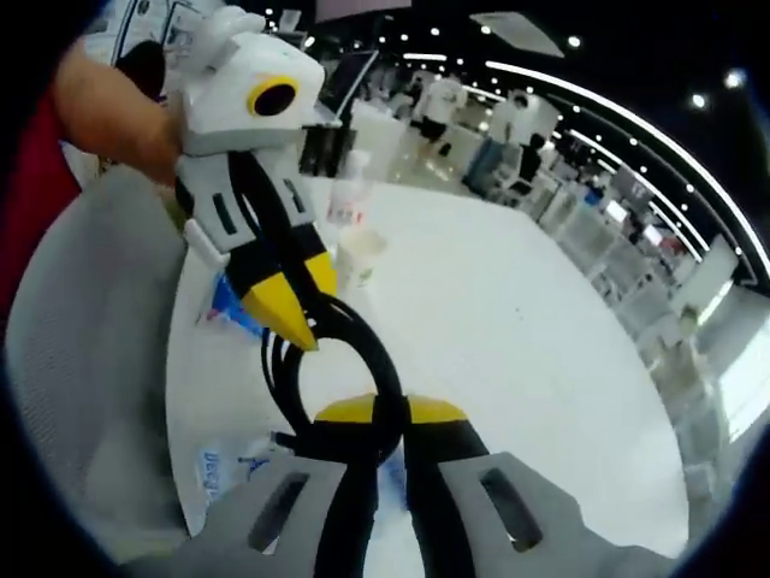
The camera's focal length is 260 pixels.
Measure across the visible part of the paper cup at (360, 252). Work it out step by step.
Actual span ≈ 8.8 cm
Edges: (354, 287), (365, 227)
Apparent span = √((365 - 354)² + (287 - 227)²) = 61 px
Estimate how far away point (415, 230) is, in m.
0.578
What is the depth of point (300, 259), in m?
0.140
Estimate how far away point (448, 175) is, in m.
3.773
